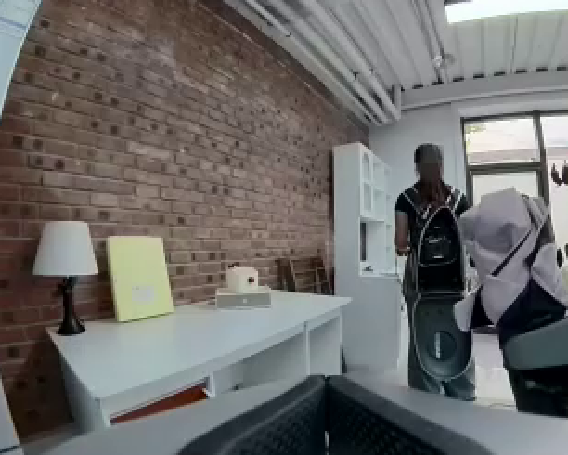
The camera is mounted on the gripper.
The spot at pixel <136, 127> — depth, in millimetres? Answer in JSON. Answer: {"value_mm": 1164}
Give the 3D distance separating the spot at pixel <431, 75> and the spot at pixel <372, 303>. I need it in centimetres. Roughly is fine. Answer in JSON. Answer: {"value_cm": 276}
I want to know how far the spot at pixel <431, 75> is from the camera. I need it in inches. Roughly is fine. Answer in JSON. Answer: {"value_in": 112}
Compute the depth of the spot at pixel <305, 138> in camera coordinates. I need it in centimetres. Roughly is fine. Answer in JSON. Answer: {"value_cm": 225}
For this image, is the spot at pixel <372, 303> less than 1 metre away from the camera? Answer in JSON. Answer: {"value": false}
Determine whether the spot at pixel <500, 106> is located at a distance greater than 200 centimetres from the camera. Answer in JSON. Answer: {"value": true}
